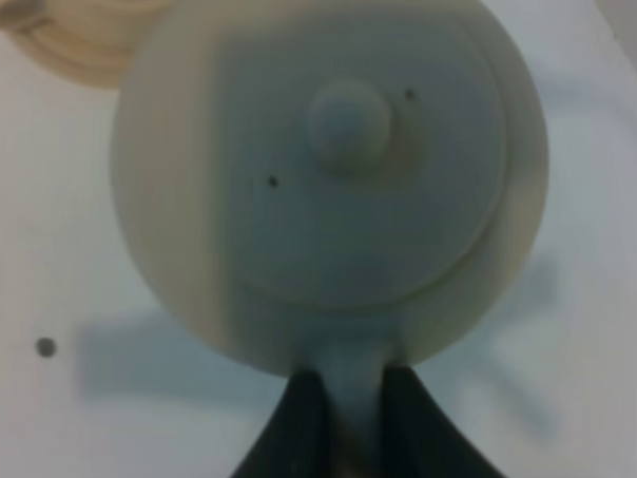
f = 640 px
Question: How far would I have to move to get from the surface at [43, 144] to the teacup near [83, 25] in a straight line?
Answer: About 4.1 centimetres.

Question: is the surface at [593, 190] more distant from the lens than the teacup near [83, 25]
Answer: Yes.

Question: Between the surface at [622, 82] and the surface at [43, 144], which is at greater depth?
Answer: The surface at [622, 82].

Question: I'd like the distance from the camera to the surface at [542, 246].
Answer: About 27.1 centimetres.

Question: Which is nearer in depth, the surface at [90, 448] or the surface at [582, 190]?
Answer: The surface at [90, 448].

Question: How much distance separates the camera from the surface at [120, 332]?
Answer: About 22.2 centimetres.

